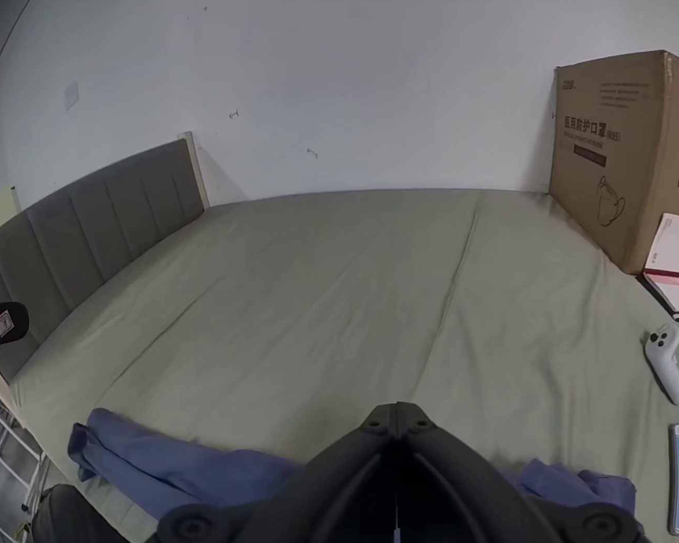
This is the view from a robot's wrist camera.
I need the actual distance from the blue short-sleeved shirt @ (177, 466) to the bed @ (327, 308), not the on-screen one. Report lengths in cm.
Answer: 33.1 cm.
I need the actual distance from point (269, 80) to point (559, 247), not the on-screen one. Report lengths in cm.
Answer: 115.6 cm.
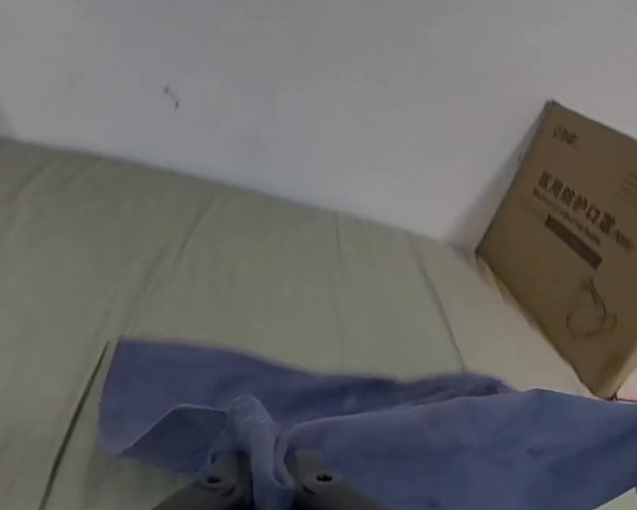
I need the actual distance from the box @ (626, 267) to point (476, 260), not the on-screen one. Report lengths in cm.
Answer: 45.7 cm.
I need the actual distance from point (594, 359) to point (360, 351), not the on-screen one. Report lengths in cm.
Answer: 58.2 cm.
